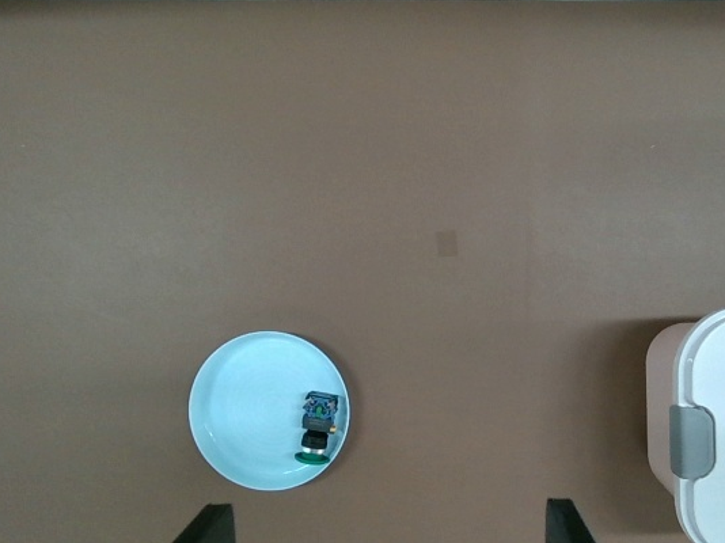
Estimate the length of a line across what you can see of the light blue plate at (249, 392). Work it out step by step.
Real size ≈ 18.3 cm
Edges: (269, 331), (269, 489)
Apparent size = 489 − 331 = 158 px
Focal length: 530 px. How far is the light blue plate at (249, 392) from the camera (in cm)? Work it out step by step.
Depth = focal length × real size ÷ apparent size = 530 × 18.3 ÷ 158 = 61.4 cm
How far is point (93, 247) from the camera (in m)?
0.614
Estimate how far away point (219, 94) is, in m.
0.609
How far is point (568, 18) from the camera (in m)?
0.605
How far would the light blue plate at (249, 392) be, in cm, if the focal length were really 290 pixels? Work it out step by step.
Depth = focal length × real size ÷ apparent size = 290 × 18.3 ÷ 158 = 33.6 cm
